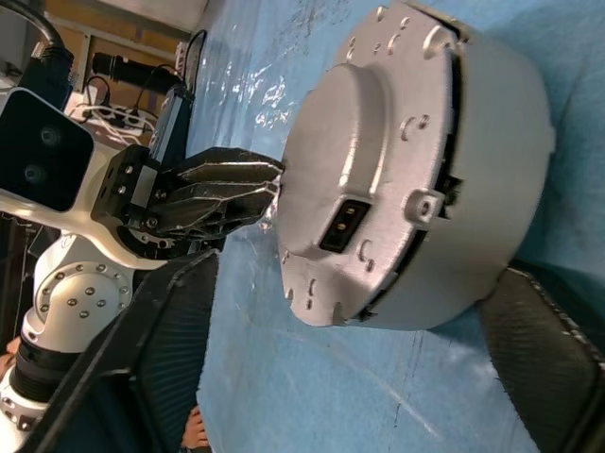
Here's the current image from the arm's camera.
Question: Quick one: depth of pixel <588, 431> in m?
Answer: 0.061

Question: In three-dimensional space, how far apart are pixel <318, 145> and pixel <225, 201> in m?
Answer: 0.047

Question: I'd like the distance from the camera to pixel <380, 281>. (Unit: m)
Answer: 0.079

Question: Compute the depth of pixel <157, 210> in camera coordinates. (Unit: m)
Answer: 0.169

